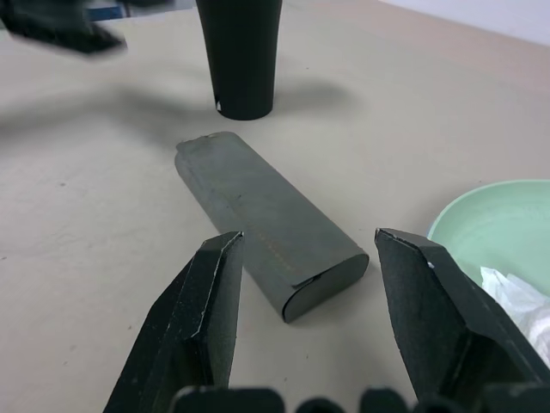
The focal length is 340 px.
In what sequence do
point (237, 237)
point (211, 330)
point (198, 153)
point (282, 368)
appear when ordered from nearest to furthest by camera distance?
point (211, 330)
point (237, 237)
point (282, 368)
point (198, 153)

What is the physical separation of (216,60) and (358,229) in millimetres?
184

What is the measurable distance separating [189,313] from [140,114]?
0.989 ft

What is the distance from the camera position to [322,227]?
0.181 m

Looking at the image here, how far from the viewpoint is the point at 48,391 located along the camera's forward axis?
14.6cm

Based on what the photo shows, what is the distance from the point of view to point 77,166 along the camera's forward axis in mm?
264

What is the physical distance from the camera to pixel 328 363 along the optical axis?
0.154 meters

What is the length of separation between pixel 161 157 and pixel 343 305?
185mm

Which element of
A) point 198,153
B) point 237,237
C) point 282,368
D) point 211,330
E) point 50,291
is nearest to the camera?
point 211,330

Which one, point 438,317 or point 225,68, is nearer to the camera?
point 438,317

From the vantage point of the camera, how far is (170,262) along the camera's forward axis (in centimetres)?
19.8

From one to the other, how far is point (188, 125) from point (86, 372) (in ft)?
0.715

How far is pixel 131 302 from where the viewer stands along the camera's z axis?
0.178m

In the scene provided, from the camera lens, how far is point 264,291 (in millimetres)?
171

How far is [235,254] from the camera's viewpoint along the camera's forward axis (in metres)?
0.094

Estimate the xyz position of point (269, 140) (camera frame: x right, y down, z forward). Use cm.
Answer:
(-0.1, -5.8, 29.4)

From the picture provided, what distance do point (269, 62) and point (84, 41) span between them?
0.138 meters

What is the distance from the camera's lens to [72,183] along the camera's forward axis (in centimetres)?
24.7

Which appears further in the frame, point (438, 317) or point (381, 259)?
point (381, 259)

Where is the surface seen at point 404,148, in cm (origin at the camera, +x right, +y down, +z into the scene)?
(11.3, -5.0, 28.7)

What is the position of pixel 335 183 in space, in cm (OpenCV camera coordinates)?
(4.8, -1.7, 25.0)

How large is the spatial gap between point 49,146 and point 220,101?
5.92 inches
